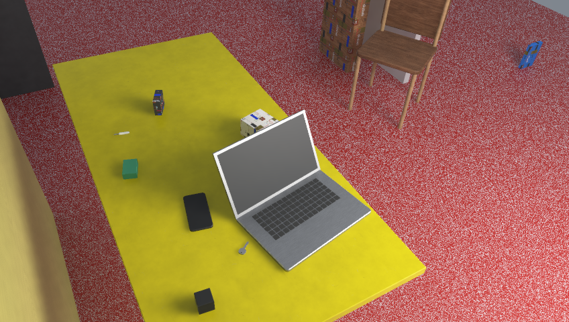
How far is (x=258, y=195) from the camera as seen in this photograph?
1362 mm

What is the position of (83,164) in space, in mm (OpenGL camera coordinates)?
(-1203, -22, -2697)

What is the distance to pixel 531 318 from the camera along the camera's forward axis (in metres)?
2.094

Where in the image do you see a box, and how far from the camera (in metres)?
(158, 102), 1.650 metres

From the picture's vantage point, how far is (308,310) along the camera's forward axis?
1.134m

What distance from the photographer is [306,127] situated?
1.440 meters

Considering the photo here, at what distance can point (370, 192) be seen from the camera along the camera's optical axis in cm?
264.1

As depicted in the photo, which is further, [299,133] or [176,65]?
[176,65]

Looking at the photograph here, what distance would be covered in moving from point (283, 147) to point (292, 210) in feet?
0.653

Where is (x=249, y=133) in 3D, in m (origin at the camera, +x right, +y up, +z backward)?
(-0.124, 0.096, -1.587)

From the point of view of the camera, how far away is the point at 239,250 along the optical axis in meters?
1.253

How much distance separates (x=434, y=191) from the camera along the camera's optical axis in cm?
267.5

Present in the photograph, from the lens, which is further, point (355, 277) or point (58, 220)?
point (58, 220)

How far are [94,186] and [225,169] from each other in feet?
5.212

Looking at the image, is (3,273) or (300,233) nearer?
(3,273)

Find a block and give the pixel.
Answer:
[204,300]

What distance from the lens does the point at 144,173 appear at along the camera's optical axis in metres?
1.462

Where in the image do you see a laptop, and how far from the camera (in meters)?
(285, 192), 1.415 meters

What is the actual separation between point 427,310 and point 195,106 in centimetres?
140.2

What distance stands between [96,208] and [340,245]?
5.448ft
